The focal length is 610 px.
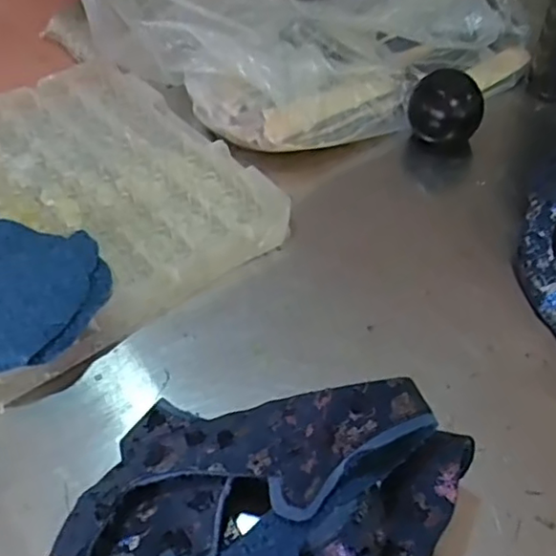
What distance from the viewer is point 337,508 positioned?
1.166 ft

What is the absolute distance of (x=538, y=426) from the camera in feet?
1.475

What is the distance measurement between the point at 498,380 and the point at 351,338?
128 millimetres

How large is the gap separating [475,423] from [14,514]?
1.109 ft

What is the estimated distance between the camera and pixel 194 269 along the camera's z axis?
0.564 metres

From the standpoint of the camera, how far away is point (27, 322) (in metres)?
0.502

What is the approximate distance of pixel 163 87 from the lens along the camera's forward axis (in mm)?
817

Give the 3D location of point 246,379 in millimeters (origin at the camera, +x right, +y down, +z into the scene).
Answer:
(-25, 83, 498)

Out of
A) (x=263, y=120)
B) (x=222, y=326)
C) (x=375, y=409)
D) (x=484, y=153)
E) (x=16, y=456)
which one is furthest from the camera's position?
(x=484, y=153)

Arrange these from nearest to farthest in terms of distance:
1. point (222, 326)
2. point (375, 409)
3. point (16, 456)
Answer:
point (375, 409) → point (16, 456) → point (222, 326)

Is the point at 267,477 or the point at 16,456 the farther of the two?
the point at 16,456

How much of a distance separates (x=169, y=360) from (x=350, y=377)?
0.494 feet

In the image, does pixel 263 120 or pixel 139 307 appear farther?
pixel 263 120

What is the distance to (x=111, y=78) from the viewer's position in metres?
0.784

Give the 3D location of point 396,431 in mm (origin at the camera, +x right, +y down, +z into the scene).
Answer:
(72, 93, 358)

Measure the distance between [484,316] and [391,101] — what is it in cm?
32.1

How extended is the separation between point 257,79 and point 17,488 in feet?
1.465

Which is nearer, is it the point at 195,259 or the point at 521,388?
the point at 521,388

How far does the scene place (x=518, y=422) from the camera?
452mm

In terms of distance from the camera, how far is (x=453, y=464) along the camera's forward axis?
1.196ft

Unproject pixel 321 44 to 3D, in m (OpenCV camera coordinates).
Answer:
(0.054, -0.279, 0.752)

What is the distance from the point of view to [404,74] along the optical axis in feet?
2.493

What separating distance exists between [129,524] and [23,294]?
21.5cm
